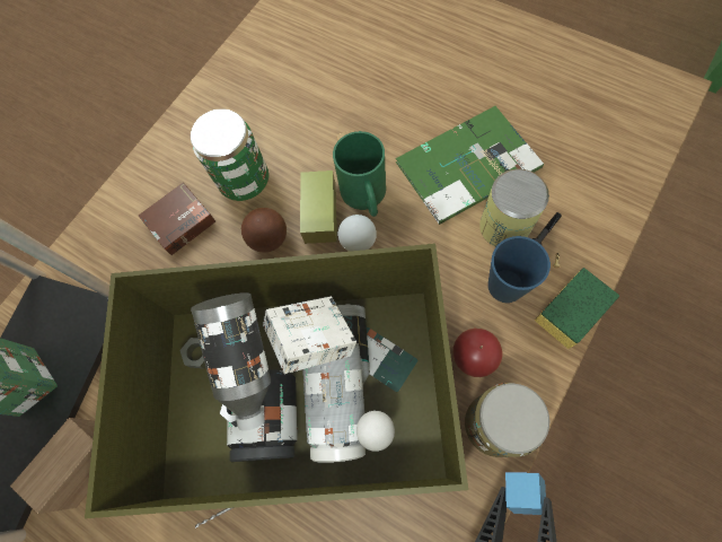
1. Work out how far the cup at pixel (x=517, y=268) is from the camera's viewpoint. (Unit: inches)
28.3
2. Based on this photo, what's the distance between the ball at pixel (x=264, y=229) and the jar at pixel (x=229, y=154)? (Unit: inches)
4.5
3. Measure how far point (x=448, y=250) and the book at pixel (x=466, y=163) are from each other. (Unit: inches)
5.8
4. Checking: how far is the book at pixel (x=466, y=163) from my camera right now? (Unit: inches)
31.2
